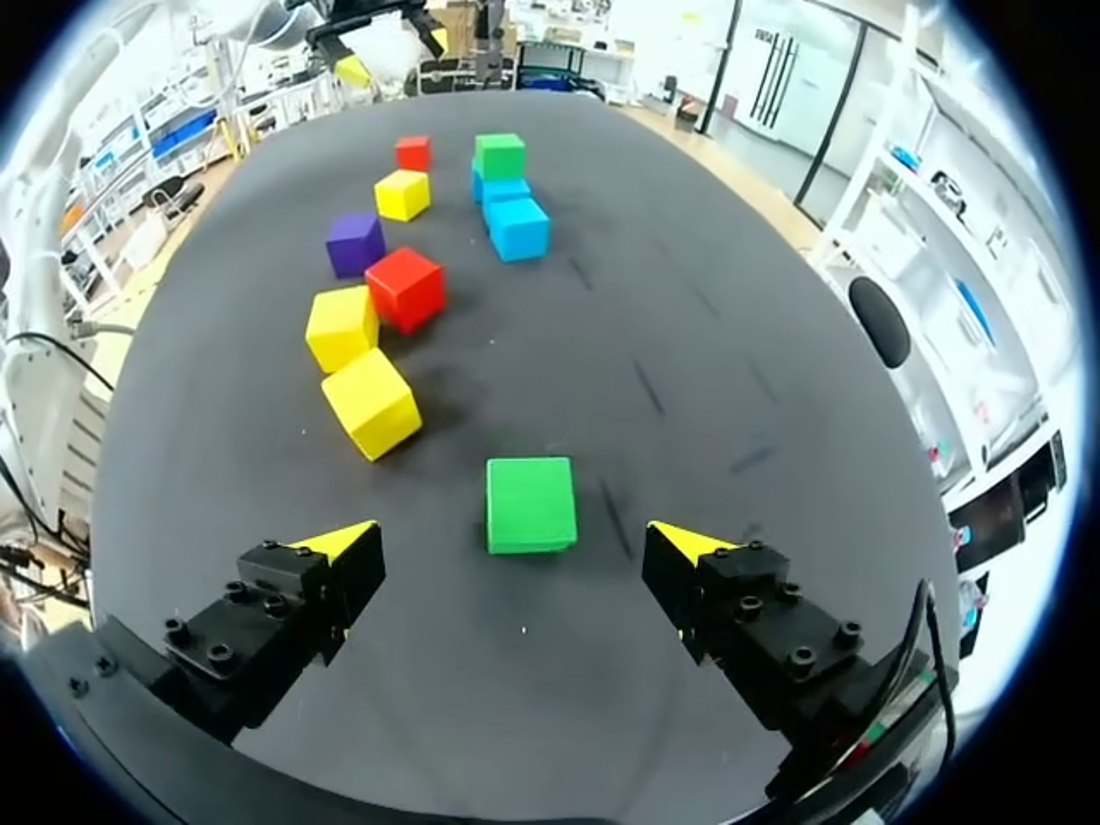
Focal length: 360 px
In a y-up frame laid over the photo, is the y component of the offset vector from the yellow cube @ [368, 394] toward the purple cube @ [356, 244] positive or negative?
positive
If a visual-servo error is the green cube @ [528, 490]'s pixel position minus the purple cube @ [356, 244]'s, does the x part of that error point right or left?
right
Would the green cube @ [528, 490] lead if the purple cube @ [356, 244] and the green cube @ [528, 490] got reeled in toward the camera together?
yes
